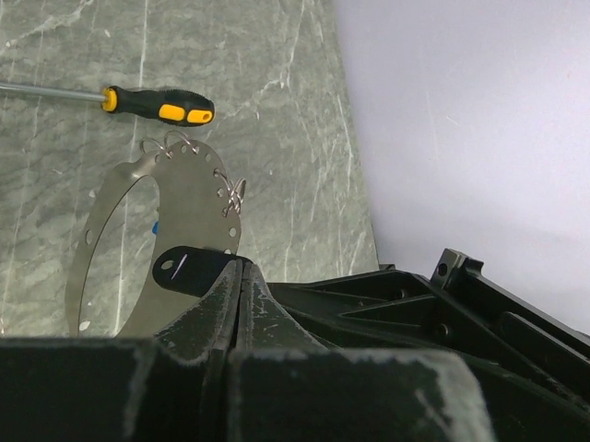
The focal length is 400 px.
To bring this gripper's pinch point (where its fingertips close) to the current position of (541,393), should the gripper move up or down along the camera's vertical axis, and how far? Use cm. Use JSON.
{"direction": "down", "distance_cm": 3.2}

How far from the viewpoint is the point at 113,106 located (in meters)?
0.29

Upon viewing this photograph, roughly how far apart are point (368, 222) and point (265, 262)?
29.4cm

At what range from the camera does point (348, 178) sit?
2.086 ft

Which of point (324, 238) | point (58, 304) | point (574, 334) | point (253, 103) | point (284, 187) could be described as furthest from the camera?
point (324, 238)

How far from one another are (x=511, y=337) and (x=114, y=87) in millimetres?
291

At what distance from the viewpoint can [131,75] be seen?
31.9cm

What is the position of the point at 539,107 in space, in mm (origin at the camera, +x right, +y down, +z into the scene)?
(345, -161, 590)

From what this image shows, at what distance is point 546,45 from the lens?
571 mm

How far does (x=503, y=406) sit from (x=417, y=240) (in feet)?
2.03

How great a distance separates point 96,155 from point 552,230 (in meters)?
0.63

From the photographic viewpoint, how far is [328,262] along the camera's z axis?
0.56 m

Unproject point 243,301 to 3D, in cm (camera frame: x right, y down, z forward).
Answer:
(-1.3, 2.1, 10.1)

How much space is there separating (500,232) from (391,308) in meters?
0.56

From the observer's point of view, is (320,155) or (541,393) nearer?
(541,393)

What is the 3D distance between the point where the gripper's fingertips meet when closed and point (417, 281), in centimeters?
8.4

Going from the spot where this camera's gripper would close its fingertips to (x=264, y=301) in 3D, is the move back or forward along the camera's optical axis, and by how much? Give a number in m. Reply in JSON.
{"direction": "back", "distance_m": 0.047}

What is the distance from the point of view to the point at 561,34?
1.837 ft

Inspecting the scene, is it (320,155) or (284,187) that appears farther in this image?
(320,155)

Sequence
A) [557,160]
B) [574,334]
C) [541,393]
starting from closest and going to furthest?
[541,393] < [574,334] < [557,160]

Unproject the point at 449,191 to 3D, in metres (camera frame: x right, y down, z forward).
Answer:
(0.252, -0.049, 0.677)

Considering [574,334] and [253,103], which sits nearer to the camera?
[574,334]

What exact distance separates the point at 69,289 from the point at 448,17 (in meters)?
0.64

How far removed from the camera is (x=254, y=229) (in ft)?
1.43

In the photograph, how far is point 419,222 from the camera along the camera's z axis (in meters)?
0.71

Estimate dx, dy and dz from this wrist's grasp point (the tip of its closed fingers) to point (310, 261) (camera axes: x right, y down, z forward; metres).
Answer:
(0.038, 0.034, 0.376)

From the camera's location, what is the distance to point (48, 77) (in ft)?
0.86
